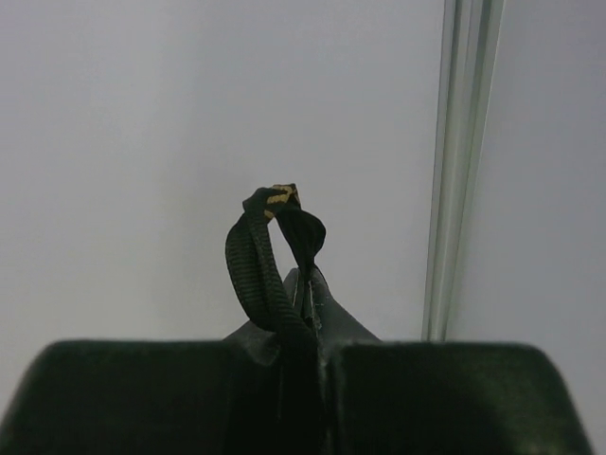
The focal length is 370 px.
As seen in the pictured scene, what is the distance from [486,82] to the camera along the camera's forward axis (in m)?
0.30

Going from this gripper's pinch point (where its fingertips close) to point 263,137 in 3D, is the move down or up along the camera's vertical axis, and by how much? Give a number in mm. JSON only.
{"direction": "up", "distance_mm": 89}

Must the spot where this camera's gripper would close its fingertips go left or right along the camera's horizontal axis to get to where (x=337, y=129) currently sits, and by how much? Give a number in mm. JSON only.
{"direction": "right", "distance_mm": 26}

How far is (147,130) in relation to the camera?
0.24 meters

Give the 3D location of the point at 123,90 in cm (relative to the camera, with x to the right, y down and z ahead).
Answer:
(-11.4, -8.8, 22.9)

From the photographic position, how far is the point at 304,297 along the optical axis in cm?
10.9

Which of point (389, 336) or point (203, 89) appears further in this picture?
point (389, 336)

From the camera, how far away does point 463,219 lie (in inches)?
15.40

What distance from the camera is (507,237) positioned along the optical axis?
0.35 m

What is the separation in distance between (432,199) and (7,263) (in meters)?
0.37

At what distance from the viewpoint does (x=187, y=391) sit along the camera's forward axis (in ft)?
0.10

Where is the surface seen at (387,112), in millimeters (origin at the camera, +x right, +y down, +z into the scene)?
(67, -99, 308)

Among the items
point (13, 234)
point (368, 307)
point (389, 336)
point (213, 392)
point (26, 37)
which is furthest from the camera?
point (389, 336)

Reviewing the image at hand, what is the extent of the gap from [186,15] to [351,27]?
11.4 cm

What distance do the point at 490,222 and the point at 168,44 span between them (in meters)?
0.32

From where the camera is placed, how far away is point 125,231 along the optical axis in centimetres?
26.7

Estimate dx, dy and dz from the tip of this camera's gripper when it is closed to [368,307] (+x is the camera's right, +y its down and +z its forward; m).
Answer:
(0.078, 0.074, 0.306)

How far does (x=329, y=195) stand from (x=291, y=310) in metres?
0.24

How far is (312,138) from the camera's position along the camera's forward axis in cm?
29.1

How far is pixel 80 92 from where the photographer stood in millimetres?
220

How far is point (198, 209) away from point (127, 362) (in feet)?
0.85

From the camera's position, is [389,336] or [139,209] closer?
[139,209]

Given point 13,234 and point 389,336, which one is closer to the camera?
point 13,234

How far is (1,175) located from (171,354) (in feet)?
0.86

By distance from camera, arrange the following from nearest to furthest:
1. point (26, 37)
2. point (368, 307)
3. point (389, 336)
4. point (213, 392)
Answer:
1. point (213, 392)
2. point (26, 37)
3. point (368, 307)
4. point (389, 336)

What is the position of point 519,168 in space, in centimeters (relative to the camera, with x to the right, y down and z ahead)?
(17.7, -5.3, 30.6)

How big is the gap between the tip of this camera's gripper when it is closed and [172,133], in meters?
0.16
